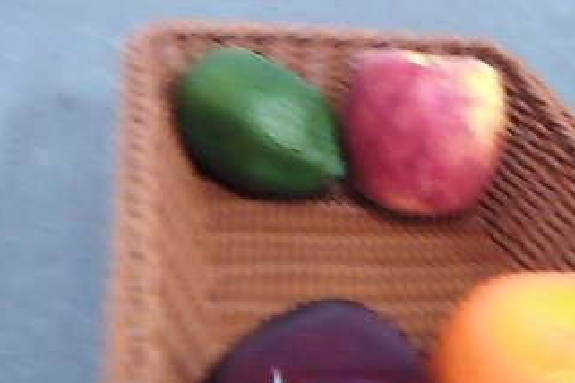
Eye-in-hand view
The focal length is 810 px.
Input: From the image, estimate how long the green avocado really is.
A) 8.2 cm
B) 18.1 cm
C) 1.7 cm
D) 3.8 cm
Output: A
Input: is the green avocado thinner than 10 cm across
A) Yes
B) No
Output: A
Input: Exceeds 3 cm in width: the apple at (x=423, y=115)?
A) No
B) Yes
Output: B
Input: What distance separates the apple at (x=423, y=115) from the green avocado at (x=255, y=124)?
A) 4.0 cm
B) 7.0 cm
C) 12.3 cm
D) 2.3 cm
Output: B
